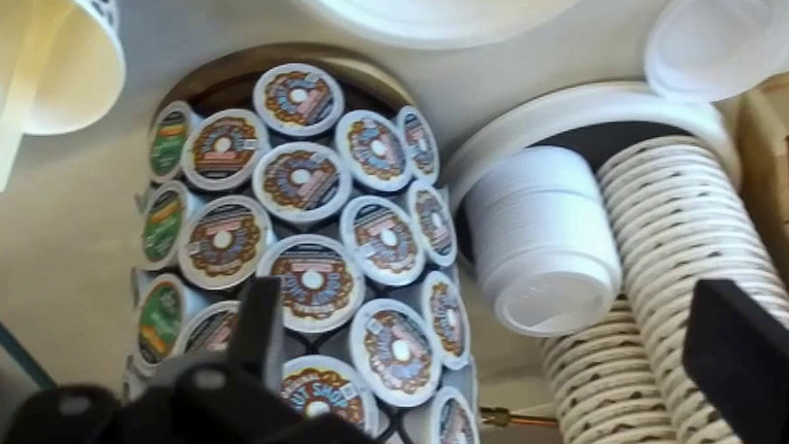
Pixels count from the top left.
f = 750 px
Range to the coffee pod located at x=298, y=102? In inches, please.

The coffee pod located at x=298, y=102 is at a depth of 16.7 inches.

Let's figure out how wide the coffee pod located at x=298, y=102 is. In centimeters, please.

Width-wise, the coffee pod located at x=298, y=102 comes in at 5.1 centimeters.

